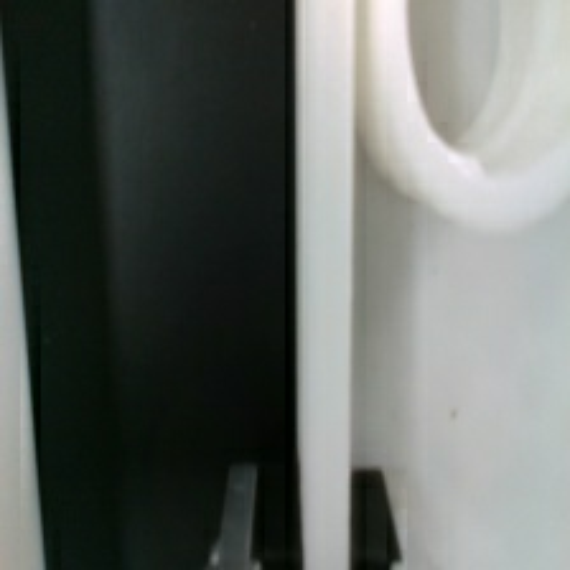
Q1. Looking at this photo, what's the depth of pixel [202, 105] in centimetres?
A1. 8.6 cm

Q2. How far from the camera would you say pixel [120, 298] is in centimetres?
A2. 9.0 cm

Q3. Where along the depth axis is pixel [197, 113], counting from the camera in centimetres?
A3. 8.6 cm

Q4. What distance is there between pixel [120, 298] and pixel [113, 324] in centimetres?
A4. 0.4 cm

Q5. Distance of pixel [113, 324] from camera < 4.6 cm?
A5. No

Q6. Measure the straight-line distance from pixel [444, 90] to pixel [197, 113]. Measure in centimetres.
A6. 5.9 cm

